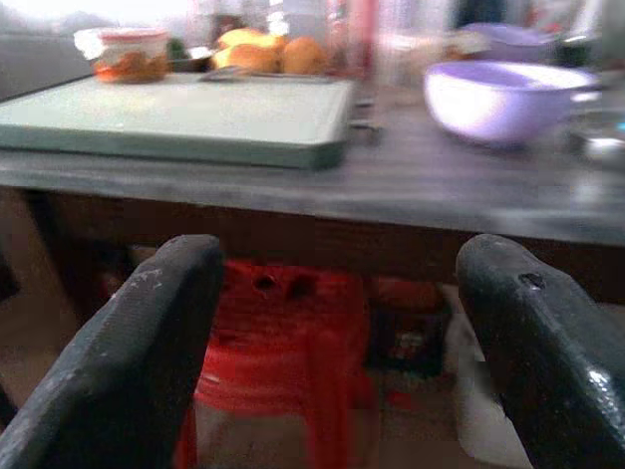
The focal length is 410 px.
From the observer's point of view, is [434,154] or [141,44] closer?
[434,154]

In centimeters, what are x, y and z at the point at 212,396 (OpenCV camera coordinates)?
(-12.9, 21.1, 52.5)

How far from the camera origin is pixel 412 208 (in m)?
0.281

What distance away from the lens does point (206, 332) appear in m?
0.086

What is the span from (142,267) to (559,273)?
7.7cm

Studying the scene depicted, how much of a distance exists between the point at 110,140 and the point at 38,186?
0.224 feet

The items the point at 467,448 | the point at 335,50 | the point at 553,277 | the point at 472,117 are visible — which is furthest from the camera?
the point at 467,448

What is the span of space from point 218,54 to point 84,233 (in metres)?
0.404

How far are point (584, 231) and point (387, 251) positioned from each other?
0.131 meters

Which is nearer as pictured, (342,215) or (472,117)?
(342,215)

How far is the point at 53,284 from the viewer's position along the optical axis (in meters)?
0.442

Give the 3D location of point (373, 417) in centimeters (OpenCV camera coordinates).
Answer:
(13.7, 41.1, 89.9)

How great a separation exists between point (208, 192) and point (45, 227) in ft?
0.621

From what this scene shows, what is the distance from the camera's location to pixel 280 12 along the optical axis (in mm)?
725

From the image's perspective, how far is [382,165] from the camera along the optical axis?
34.0 cm

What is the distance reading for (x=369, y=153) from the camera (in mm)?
363

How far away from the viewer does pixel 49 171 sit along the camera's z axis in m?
0.334

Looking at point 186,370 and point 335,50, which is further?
point 335,50

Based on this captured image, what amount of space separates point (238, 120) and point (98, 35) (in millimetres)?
265

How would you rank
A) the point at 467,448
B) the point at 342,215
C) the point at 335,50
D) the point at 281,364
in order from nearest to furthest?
1. the point at 342,215
2. the point at 281,364
3. the point at 335,50
4. the point at 467,448

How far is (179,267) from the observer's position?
75 mm

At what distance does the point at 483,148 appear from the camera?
1.221ft

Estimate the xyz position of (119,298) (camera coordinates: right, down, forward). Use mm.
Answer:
(-32, 11, 67)
